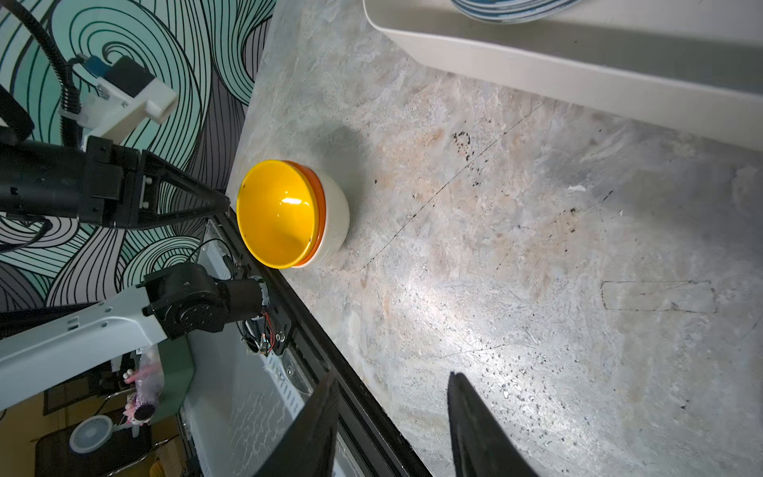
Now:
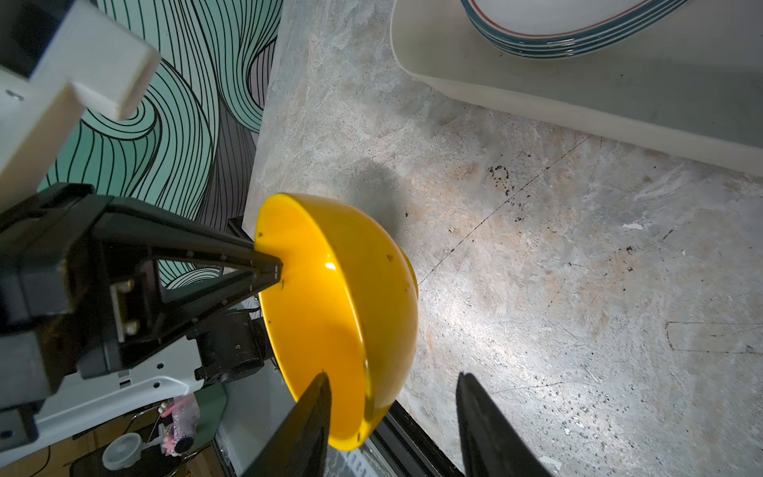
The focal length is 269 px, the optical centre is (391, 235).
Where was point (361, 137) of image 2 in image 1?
[341, 106]
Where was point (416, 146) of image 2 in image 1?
[389, 114]
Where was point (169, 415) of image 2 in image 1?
[133, 381]
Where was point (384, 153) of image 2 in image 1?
[360, 121]
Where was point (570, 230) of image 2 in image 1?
[521, 193]
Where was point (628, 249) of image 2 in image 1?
[572, 211]
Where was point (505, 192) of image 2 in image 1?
[465, 157]
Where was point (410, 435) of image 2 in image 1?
[362, 403]
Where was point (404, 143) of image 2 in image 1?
[379, 111]
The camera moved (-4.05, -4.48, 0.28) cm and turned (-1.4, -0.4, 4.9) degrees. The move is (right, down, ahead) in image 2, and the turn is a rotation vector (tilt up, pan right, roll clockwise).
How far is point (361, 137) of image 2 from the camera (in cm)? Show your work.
Same point in image 1: (341, 106)
Lens distortion: small, but non-square pixels can throw off triangulation
Depth ≈ 36.6 cm
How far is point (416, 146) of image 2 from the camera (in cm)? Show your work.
Same point in image 1: (389, 114)
Lens distortion: small, but non-square pixels can throw off triangulation
Depth ≈ 31.4 cm
